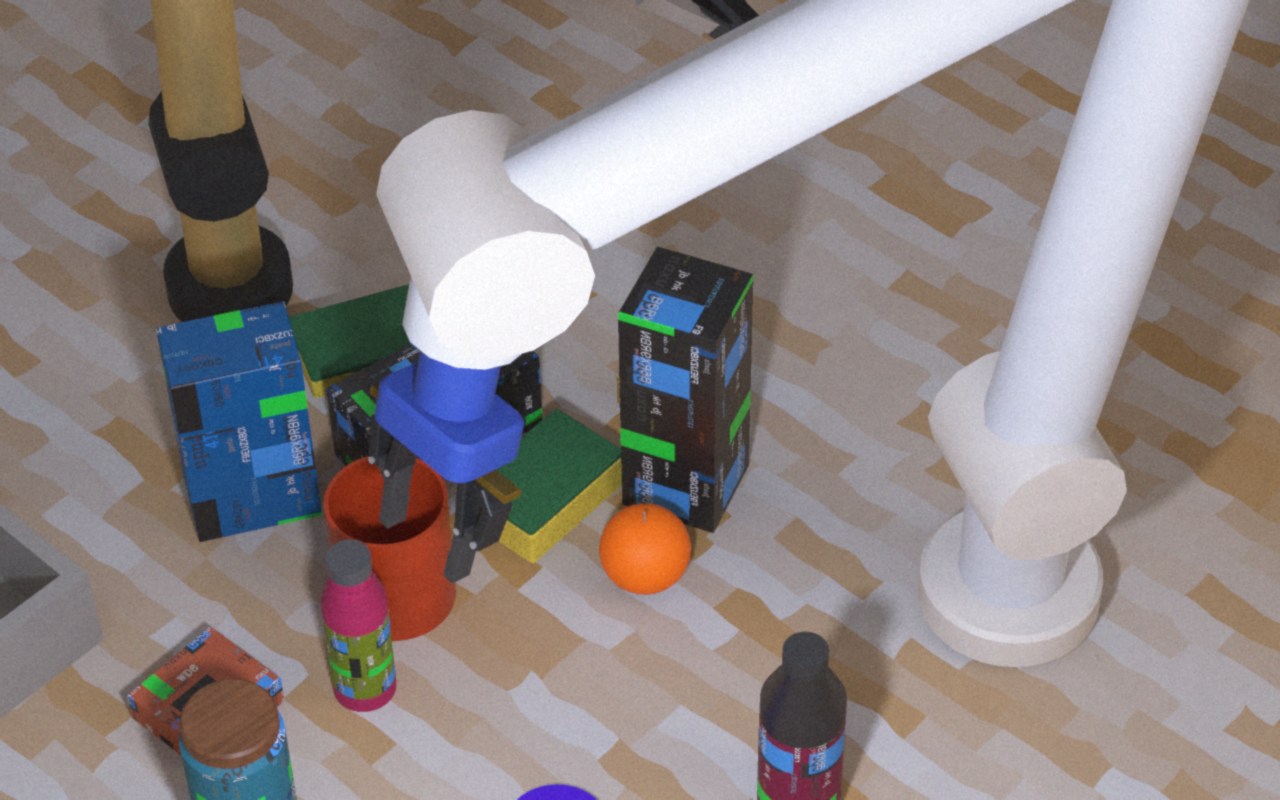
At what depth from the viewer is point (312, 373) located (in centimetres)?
230.6

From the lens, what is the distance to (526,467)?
2223mm

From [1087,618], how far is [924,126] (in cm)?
54.6

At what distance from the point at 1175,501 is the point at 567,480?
1.473 ft

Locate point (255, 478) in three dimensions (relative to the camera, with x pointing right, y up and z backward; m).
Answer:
(-0.277, -0.057, -2.194)

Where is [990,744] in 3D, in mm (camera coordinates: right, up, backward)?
(242, -238, -2099)

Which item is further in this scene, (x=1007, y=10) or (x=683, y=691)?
(x=683, y=691)

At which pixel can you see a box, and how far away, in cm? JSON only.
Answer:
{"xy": [241, 420], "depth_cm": 214.6}

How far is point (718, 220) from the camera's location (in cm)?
244.8

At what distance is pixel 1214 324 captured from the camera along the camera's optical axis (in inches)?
93.12

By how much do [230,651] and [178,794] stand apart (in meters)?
0.109

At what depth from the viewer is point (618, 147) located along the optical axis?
172.3cm

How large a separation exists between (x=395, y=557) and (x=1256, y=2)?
984 mm

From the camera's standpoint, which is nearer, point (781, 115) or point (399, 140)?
point (781, 115)

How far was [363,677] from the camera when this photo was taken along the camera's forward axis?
209.4 centimetres

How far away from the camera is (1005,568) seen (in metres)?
2.103

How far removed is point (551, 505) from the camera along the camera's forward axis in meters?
2.198
